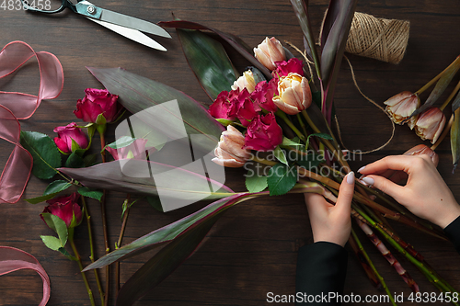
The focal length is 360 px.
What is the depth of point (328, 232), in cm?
60.3
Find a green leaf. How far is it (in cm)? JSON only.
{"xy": [169, 231], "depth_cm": 54.6}
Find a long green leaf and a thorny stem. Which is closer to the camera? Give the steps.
Long green leaf: pixel (147, 184), depth ≈ 57.9 cm
Thorny stem: pixel (92, 249), depth ≈ 67.2 cm
Compare the depths: 57.9 < 67.2
Closer: long green leaf
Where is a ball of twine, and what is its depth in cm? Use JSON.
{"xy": [378, 38], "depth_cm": 66.2}
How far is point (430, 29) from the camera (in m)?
0.728
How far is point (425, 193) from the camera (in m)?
0.594
